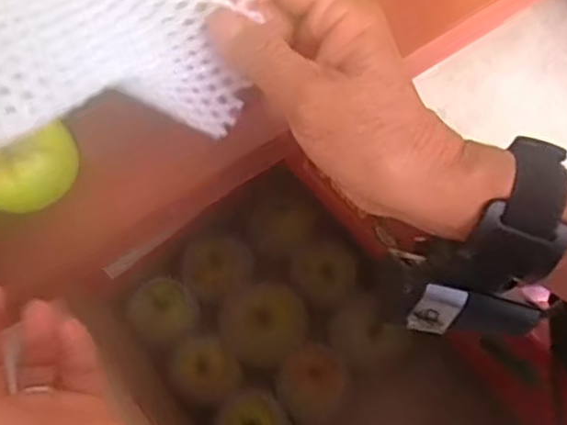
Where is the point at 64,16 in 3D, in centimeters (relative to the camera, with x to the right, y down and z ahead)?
(-8.4, -7.5, 25.1)

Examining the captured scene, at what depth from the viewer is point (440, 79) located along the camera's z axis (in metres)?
0.909

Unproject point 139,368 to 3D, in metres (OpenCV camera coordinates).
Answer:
(-0.147, 0.159, 0.683)

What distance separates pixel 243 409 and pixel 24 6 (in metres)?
0.528

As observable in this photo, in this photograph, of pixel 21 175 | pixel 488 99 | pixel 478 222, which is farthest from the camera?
pixel 488 99

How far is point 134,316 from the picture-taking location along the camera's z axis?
2.353ft

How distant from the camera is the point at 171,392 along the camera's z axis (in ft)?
2.313

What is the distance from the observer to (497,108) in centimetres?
88.3

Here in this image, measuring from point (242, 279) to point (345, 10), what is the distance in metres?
0.511

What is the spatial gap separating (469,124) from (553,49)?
0.503 feet

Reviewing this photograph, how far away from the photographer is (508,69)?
0.891m

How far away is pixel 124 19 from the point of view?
0.257 meters

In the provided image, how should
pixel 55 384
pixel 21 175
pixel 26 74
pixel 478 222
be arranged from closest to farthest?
pixel 26 74 → pixel 478 222 → pixel 55 384 → pixel 21 175

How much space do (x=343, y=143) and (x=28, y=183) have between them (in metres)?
0.184

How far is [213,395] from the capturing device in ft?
2.243

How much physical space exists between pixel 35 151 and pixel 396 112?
0.197 meters

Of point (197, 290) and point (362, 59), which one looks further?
point (197, 290)

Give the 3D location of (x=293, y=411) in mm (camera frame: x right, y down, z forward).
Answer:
(10, 207, 702)

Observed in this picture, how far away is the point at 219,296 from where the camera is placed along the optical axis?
28.74 inches

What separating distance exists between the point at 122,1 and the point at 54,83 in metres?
0.045

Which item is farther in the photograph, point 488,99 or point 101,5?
point 488,99

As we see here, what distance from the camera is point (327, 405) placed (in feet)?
2.292
